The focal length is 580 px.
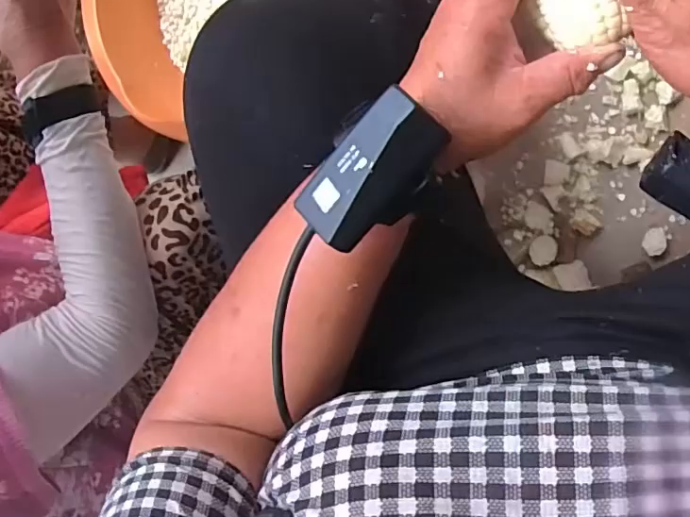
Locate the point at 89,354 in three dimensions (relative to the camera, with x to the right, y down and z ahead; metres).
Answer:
(-0.186, 0.063, 0.379)

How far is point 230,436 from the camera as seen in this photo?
0.979 feet

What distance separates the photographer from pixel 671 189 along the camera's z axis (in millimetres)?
244

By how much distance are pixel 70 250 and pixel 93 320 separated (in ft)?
0.176

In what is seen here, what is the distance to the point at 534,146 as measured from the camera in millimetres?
722

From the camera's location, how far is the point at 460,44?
0.239 meters

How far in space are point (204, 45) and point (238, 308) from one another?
0.160 m

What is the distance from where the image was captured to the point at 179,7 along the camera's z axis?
0.817 meters

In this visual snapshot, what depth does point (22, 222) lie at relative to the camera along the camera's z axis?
1.995 feet

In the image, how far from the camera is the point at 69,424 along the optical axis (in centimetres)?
37.5

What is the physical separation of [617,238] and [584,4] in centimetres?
53.4

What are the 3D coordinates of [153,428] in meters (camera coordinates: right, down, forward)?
(-0.117, 0.095, 0.317)

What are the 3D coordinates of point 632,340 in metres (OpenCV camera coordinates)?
(0.159, 0.046, 0.293)

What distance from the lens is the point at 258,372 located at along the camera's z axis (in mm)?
295

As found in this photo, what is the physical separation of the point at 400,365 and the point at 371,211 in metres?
0.124

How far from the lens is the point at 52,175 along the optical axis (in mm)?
390
